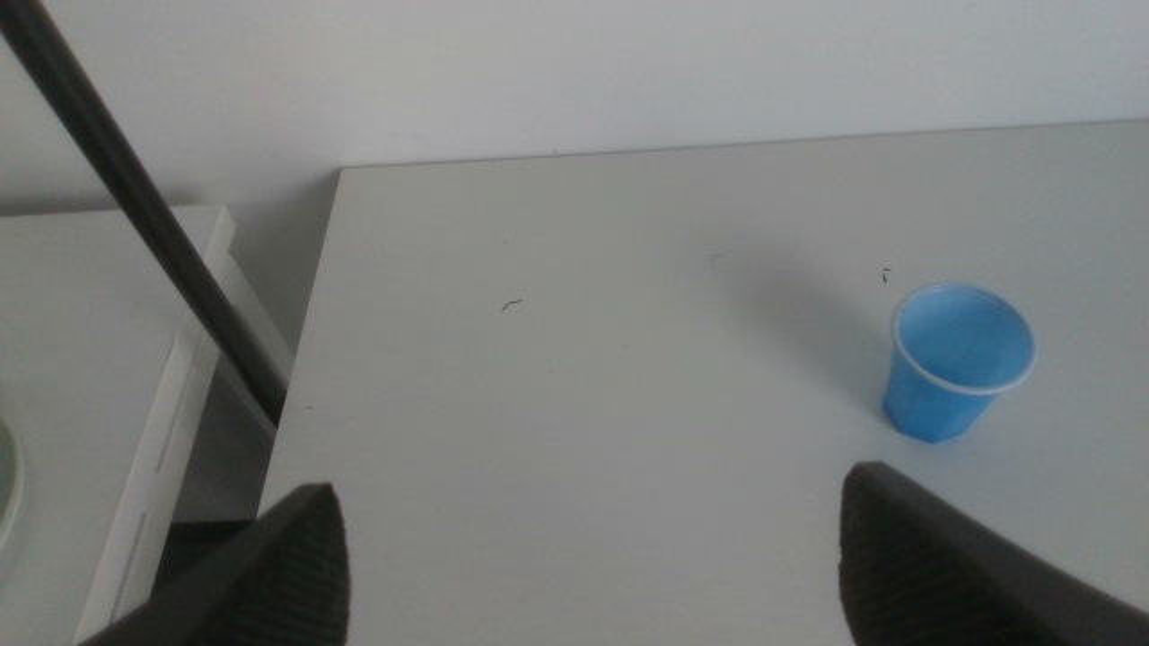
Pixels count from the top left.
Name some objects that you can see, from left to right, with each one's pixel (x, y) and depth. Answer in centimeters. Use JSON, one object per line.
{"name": "black metal pole", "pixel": [227, 316], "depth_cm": 47.0}
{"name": "blue plastic cup", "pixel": [957, 347], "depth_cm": 47.0}

